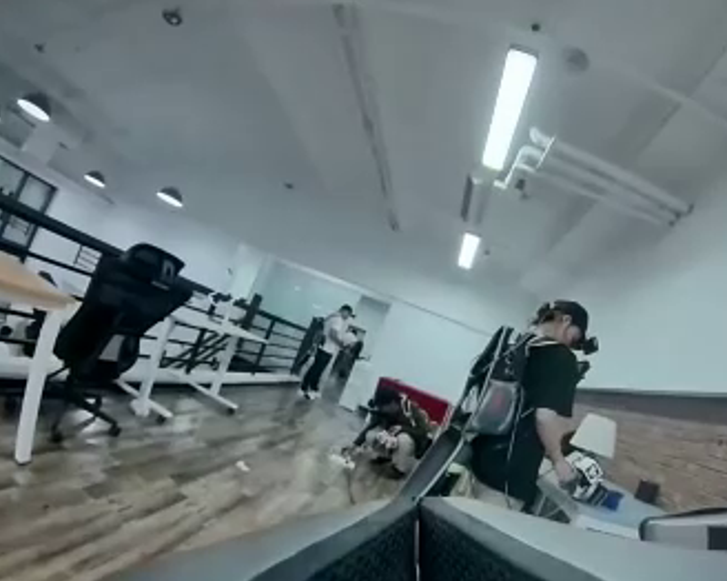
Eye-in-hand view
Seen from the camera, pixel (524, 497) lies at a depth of ninety-eight centimetres.
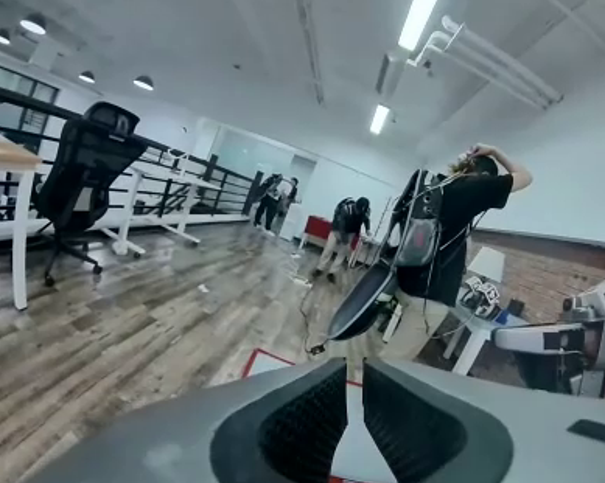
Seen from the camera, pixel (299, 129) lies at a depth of five hundred five centimetres.
